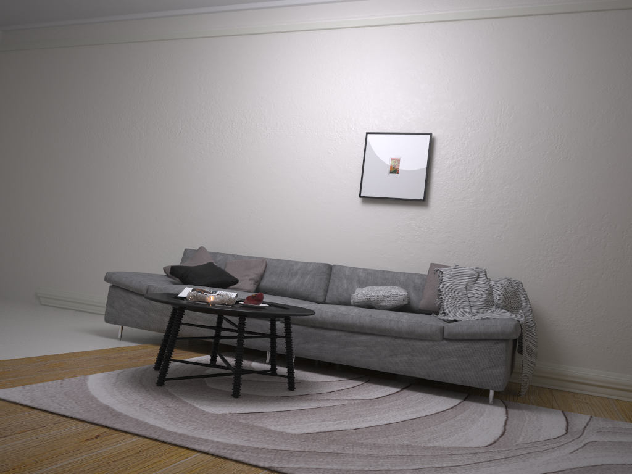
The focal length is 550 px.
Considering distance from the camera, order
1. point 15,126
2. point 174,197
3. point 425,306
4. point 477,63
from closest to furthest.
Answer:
point 425,306 < point 477,63 < point 174,197 < point 15,126

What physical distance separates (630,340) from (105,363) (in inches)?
139

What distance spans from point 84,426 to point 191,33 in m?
4.57

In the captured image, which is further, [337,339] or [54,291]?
[54,291]

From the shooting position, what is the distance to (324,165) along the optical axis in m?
4.92

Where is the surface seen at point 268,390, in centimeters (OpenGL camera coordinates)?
(-37, -81, -289)

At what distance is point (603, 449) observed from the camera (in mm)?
2459

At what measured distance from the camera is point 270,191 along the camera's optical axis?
5095 millimetres

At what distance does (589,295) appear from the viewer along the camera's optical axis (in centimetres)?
404

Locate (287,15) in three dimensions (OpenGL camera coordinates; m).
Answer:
(-0.48, 2.12, -5.23)

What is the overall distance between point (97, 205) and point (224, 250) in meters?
1.68

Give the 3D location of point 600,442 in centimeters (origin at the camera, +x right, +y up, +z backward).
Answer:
(124, -97, -257)

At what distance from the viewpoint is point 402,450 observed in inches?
83.4

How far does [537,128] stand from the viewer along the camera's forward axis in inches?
169

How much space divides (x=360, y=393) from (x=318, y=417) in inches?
25.9

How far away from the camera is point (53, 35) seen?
634cm

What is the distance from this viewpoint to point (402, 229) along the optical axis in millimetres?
4605

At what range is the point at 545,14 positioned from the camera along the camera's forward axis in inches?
172

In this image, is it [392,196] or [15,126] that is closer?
[392,196]

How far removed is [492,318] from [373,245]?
1415 millimetres

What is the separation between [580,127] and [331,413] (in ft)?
9.83

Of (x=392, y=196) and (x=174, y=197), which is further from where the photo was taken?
(x=174, y=197)

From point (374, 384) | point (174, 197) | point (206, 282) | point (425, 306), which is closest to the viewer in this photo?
point (374, 384)
